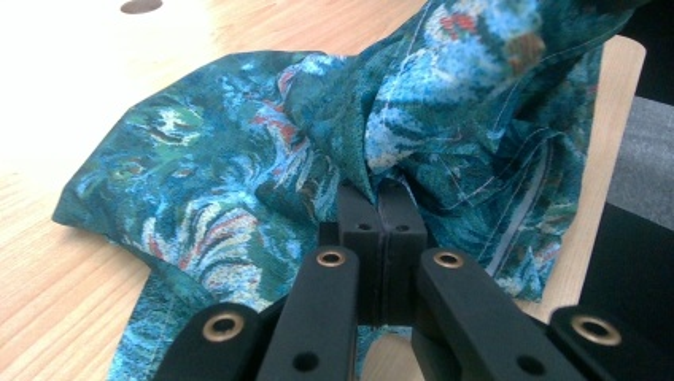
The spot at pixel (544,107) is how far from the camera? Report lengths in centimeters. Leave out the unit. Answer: 12.3
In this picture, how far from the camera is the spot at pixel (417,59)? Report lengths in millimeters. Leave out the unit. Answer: 88
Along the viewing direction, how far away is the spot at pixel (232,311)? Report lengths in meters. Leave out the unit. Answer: 0.061
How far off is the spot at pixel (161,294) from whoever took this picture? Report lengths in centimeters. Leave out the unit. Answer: 16.9
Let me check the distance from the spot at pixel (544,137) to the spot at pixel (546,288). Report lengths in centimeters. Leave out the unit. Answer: 9.0
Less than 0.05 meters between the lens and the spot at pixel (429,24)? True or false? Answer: False.
